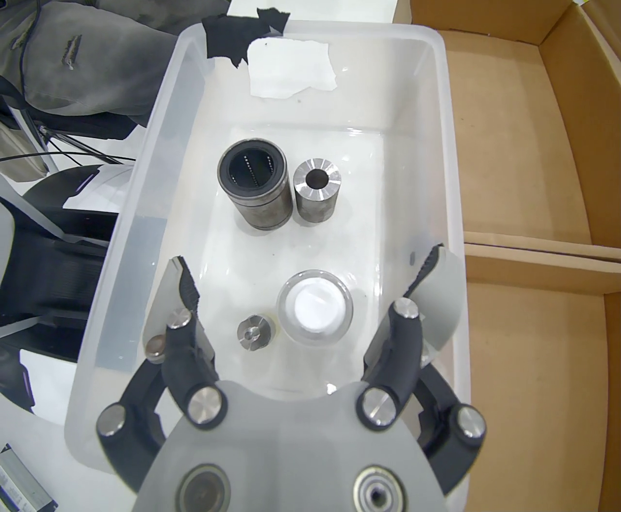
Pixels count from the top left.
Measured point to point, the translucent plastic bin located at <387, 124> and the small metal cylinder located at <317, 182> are 11.5 cm apart.
